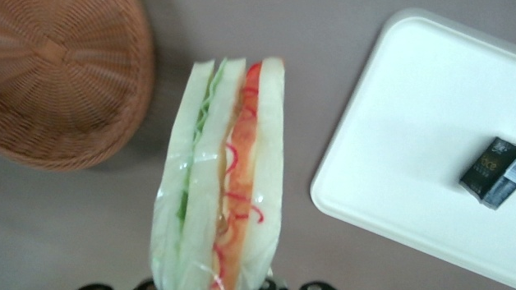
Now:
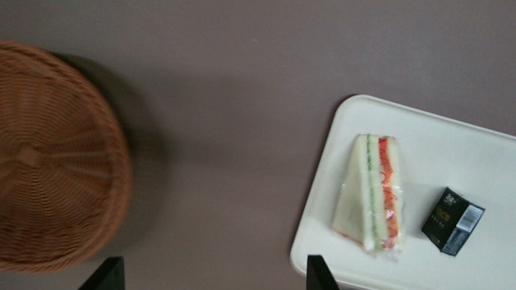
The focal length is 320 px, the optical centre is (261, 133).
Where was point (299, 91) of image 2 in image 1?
[345, 7]
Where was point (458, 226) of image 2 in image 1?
[505, 176]
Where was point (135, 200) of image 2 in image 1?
[154, 113]
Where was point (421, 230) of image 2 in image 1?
[460, 180]
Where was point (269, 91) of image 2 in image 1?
[311, 4]
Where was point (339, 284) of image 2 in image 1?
[358, 229]
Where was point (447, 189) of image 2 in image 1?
[497, 138]
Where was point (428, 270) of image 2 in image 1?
[458, 227]
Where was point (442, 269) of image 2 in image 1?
[474, 228]
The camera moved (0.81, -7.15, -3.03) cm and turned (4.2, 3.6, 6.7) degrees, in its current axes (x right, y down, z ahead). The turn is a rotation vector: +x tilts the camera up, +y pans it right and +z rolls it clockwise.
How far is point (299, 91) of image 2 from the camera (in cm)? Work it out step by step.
Same point in image 1: (345, 7)
Lens distortion: small
With the camera's turn undone = (345, 7) rotated by (-4.2, -3.6, -6.7) degrees = (309, 27)
Shift in y = 27 − 91 = -64 px
Pixels from centre = 27 − 133 = -106 px
Depth = (focal length × move down − pixels from centre × move ahead) ÷ shift = (320 × (-7.15) − (-106) × (-3.03)) ÷ (-64) = (-2288 − 321.18) ÷ (-64) = -2609.18 ÷ (-64) = 40.8 cm
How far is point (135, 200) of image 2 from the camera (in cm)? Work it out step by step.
Same point in image 1: (154, 113)
Lens distortion: small
With the camera's turn undone = (154, 113) rotated by (-4.2, -3.6, -6.7) degrees = (131, 150)
Shift in y = 150 − 200 = -50 px
Pixels from centre = 150 − 133 = 17 px
Depth = (focal length × move down − pixels from centre × move ahead) ÷ shift = (320 × (-7.15) − 17 × (-3.03)) ÷ (-50) = (-2288 − (-51.51)) ÷ (-50) = -2236.49 ÷ (-50) = 44.7 cm
